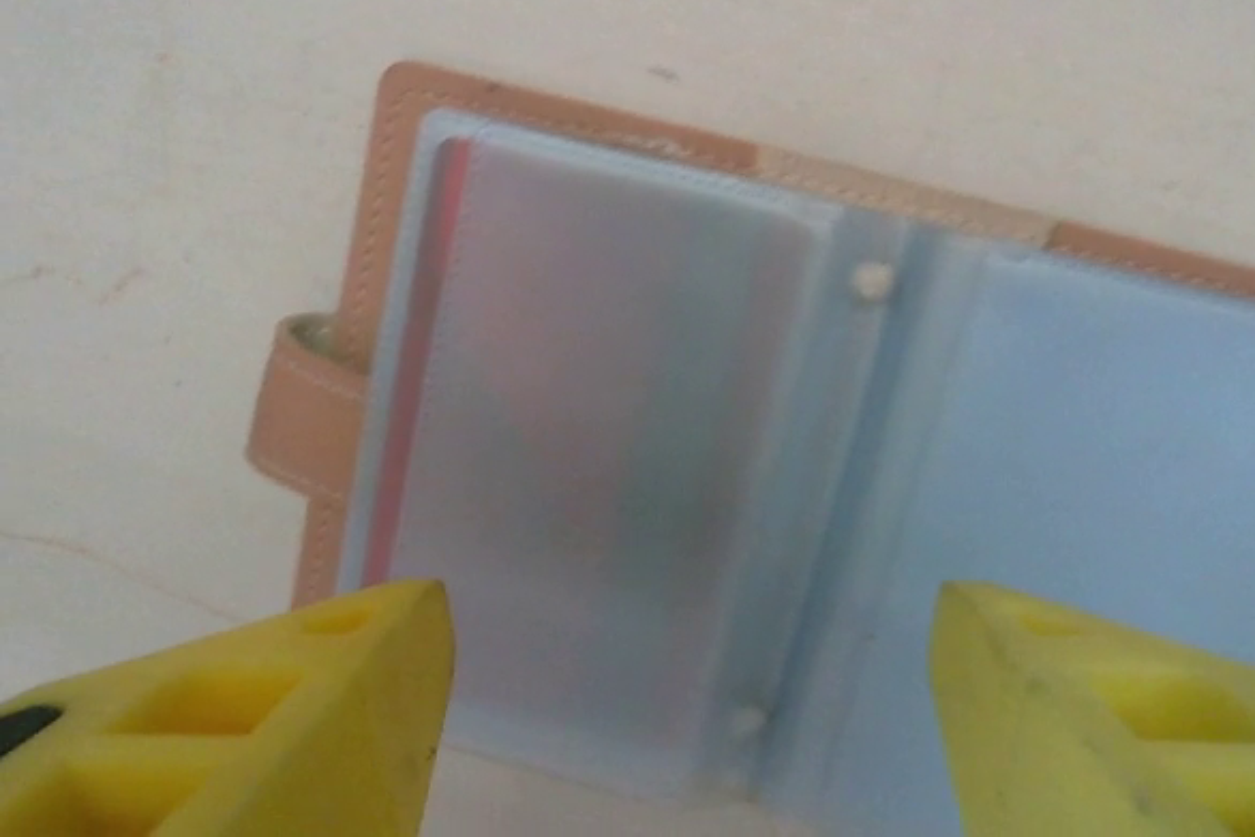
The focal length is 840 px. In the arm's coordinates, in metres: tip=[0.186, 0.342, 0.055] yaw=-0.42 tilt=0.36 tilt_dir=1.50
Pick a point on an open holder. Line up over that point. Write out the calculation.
Open holder: pixel (1029, 433)
Spot straight below the gripper: (720, 521)
Gap right in the picture ~ 0.044 m
Gap up in the picture ~ 0.015 m
Picture right, in the arm's axes = (cos(yaw), sin(yaw)) = (cos(-0.42), sin(-0.42)) = (0.913, -0.408)
Picture up, in the arm's axes = (-sin(yaw), cos(yaw)) = (0.408, 0.913)
Move = gap right * picture right + gap up * picture up = 0.044 * (0.913, -0.408) + 0.015 * (0.408, 0.913) = (0.046, -0.004) m
Goal = tip + move = (0.186, 0.342) + (0.046, -0.004) = (0.232, 0.338) m
Length of the move = sqrt(0.046**2 + (-0.004)**2) = 0.046 m
Lined up before moving (within 0.02 m)? 0.046 >= 0.02, so no
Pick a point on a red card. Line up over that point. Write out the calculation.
Red card: pixel (401, 420)
Spot straight below the gripper: (720, 521)
Gap right in the picture ~ -0.048 m
Gap up in the picture ~ 0.015 m
Picture right, in the arm's axes = (cos(yaw), sin(yaw)) = (cos(-0.42), sin(-0.42)) = (0.913, -0.408)
Picture up, in the arm's axes = (-sin(yaw), cos(yaw)) = (0.408, 0.913)
Move = gap right * picture right + gap up * picture up = -0.048 * (0.913, -0.408) + 0.015 * (0.408, 0.913) = (-0.038, 0.033) m
Goal = tip + move = (0.186, 0.342) + (-0.038, 0.033) = (0.148, 0.375) m
Length of the move = sqrt((-0.038)**2 + 0.033**2) = 0.050 m
Lined up before moving (within 0.02 m)? 0.050 >= 0.02, so no
